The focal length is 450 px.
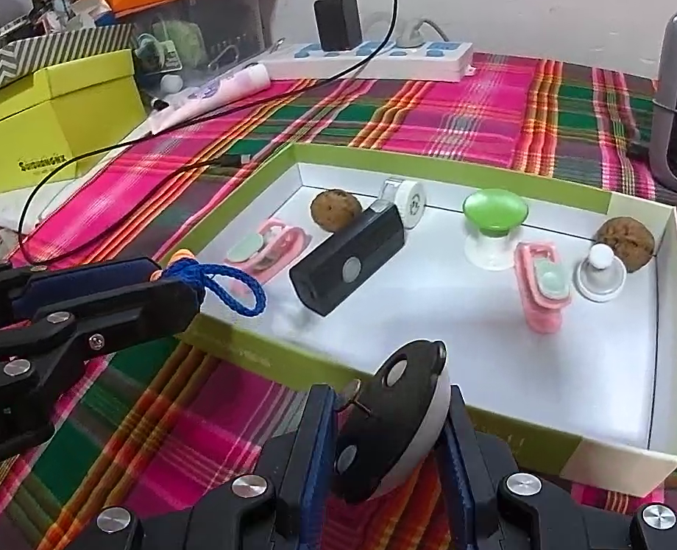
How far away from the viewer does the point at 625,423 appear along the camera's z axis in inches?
5.87

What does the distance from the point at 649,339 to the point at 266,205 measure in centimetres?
23.3

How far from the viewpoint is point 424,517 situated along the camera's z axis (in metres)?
0.144

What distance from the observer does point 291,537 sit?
0.229ft

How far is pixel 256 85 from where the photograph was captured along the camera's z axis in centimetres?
48.1

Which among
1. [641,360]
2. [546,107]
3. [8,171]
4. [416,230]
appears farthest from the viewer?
[8,171]

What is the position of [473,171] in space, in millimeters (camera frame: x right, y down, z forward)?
(74, -58, 240)

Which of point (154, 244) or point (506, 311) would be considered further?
point (154, 244)

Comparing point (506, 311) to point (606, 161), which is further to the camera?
point (606, 161)

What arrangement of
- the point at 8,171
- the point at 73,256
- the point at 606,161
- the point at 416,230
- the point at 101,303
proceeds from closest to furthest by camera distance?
the point at 101,303, the point at 416,230, the point at 606,161, the point at 73,256, the point at 8,171

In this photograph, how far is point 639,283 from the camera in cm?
19.8

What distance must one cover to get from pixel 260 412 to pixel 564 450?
0.125 metres

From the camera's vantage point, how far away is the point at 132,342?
12.5cm

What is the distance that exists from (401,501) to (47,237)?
0.369m

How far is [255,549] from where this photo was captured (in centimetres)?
6.7

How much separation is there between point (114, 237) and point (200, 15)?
384 mm

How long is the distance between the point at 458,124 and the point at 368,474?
31.9 cm

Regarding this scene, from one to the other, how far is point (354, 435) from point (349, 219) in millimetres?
162

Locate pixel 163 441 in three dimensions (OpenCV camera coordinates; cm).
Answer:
(-8.1, 7.5, 18.6)

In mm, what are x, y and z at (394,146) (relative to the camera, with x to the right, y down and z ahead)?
(42, -99, 337)

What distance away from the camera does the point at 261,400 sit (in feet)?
0.639

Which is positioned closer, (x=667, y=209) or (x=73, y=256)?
(x=667, y=209)

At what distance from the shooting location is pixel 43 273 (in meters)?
0.139
